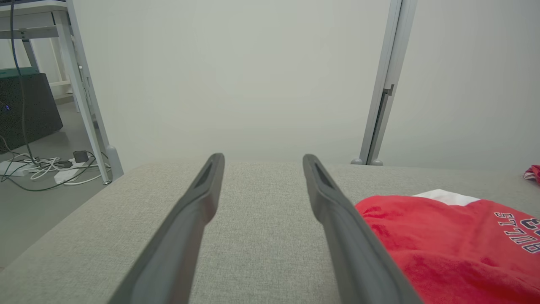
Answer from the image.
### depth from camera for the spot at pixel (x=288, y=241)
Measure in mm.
Approximately 257 mm.

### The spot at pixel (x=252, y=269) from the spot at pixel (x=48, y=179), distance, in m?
Approximately 1.472 m.

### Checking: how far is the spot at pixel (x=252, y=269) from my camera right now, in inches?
Approximately 8.9 in.

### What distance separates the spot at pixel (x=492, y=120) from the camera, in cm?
Approximately 65.4 cm.

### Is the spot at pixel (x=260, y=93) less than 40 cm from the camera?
Nope.

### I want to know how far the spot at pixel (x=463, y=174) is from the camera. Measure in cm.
Approximately 41.8 cm.

